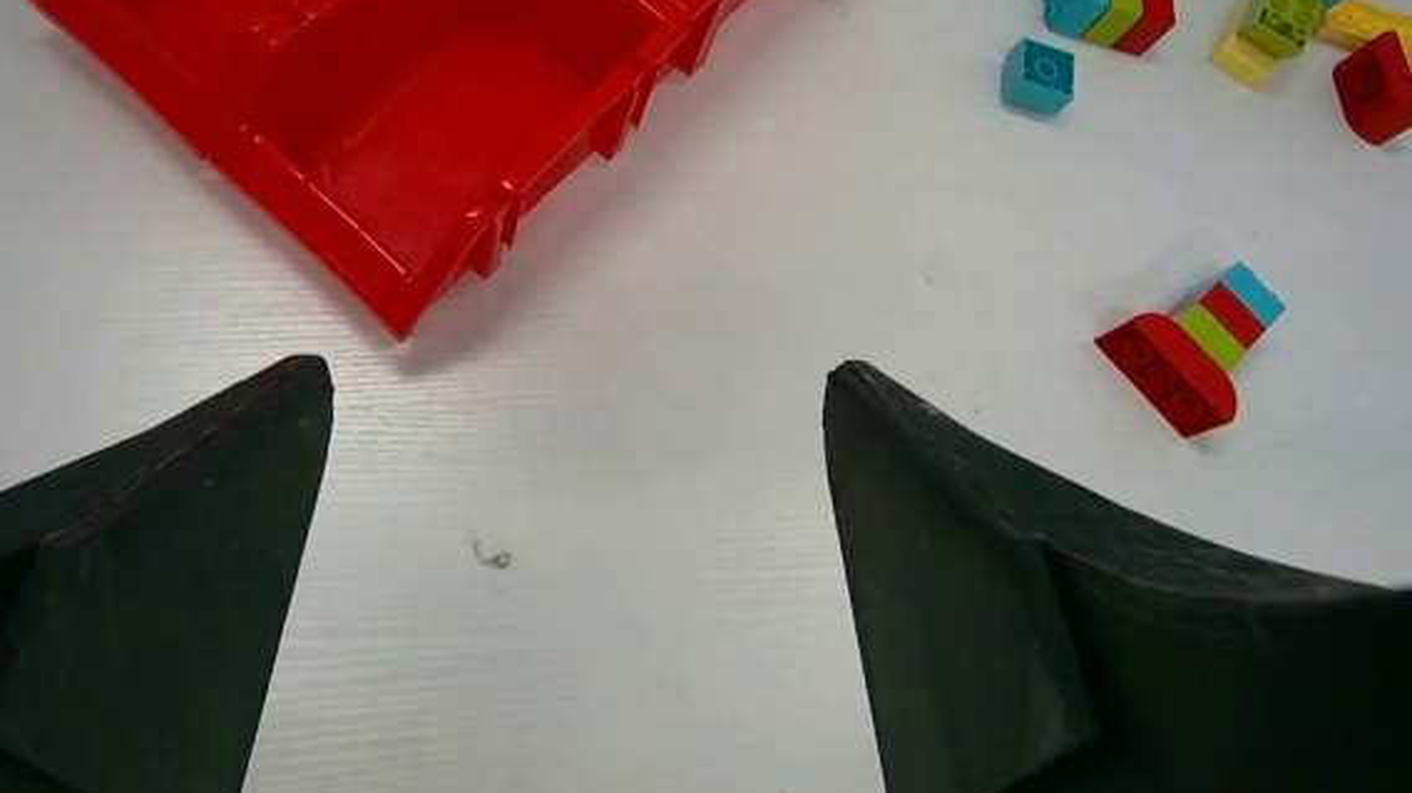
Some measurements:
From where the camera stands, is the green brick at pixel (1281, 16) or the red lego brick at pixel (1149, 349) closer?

It's the red lego brick.

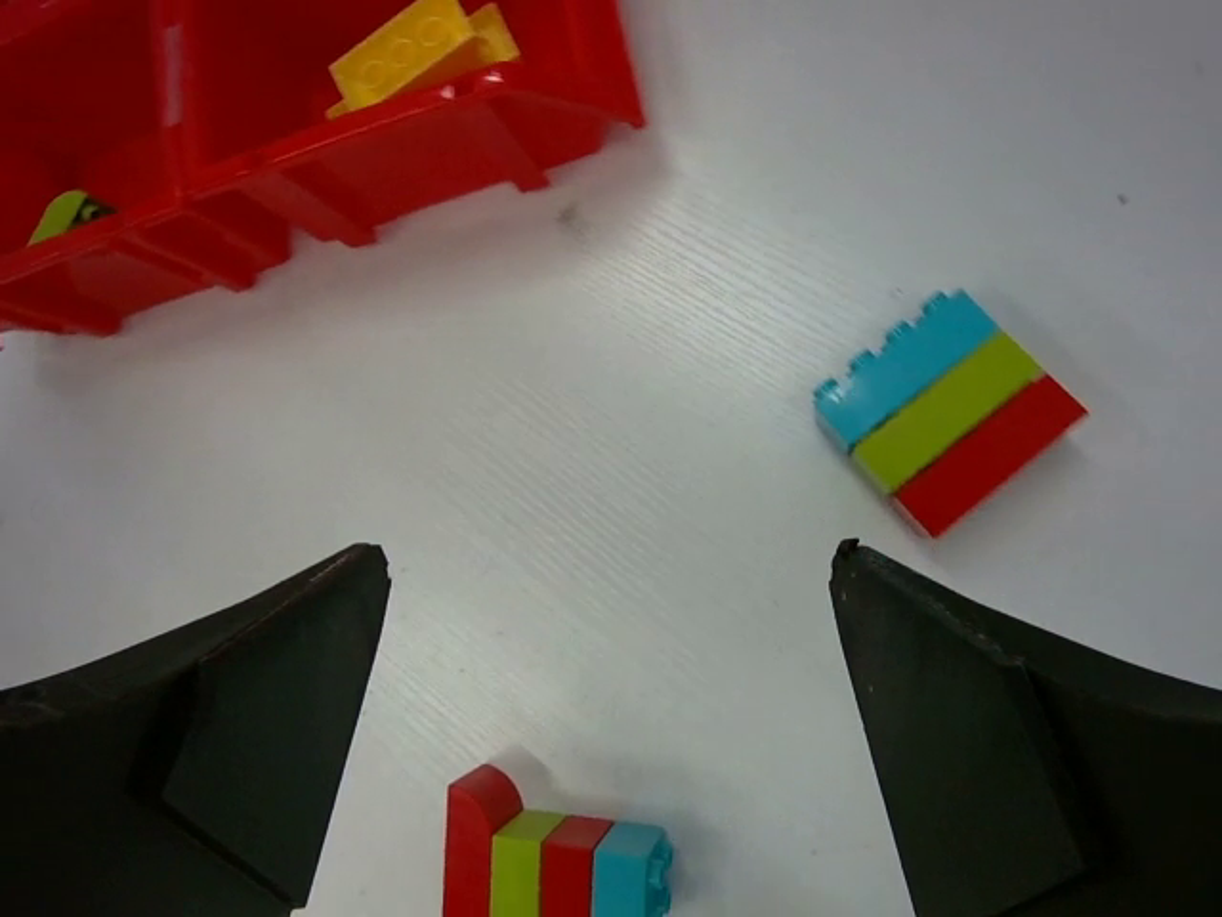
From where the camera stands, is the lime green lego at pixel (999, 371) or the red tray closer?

It's the lime green lego.

